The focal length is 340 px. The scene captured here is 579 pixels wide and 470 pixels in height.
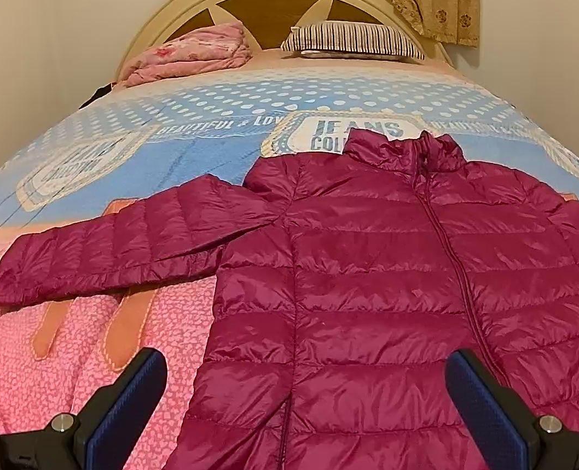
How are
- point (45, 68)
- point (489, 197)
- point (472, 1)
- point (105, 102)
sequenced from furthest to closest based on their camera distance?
point (45, 68) → point (472, 1) → point (105, 102) → point (489, 197)

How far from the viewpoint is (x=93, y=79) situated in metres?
1.725

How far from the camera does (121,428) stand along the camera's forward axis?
0.071 metres

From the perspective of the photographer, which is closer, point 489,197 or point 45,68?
point 489,197

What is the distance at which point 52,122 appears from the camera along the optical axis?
66.32 inches

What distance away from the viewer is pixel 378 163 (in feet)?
1.477

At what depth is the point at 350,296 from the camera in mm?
267

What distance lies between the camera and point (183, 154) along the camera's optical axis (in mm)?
565

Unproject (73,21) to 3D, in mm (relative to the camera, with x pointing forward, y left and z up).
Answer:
(1492, 1391, 1382)

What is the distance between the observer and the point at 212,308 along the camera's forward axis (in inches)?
10.66

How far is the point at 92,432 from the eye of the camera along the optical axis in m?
0.060

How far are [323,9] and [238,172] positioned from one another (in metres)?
1.472

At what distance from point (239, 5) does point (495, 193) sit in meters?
1.684

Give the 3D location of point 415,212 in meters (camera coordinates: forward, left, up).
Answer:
(0.367, -0.144, 0.027)

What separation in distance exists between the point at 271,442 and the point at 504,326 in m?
0.200

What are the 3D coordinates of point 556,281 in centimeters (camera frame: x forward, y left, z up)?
(24.8, -25.9, -4.2)

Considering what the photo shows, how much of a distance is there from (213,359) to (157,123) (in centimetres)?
69.5

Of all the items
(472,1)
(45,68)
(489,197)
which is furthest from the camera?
(45,68)

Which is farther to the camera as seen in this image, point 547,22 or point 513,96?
point 513,96

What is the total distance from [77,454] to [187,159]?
541 millimetres

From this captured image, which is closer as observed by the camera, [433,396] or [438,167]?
[433,396]

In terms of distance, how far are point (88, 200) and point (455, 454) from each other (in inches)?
22.40

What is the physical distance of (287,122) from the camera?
2.158 feet
